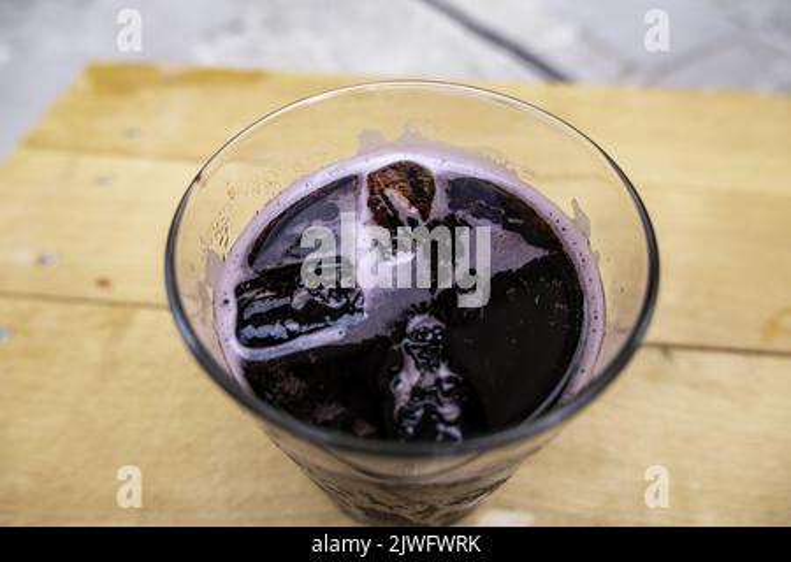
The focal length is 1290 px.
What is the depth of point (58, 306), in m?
0.290
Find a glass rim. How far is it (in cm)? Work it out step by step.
Position in the image: (415, 445)
Edges: (169, 308), (654, 301)
Span in the image = sqrt((654 - 169)^2 + (308 - 301)^2) = 485 px
Physical span ≈ 7.8 cm
Distance = focal length * physical span / span in the image = 1290 * 7.8 / 485 = 20.7 cm
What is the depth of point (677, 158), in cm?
31.6
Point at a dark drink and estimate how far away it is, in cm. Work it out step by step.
Position in the image: (412, 320)
Edges: (215, 299), (602, 299)
Span in the image = 602 - 215 = 387 px
Physical span ≈ 7.2 cm
Distance = focal length * physical span / span in the image = 1290 * 7.2 / 387 = 24.0 cm
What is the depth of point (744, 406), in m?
0.273
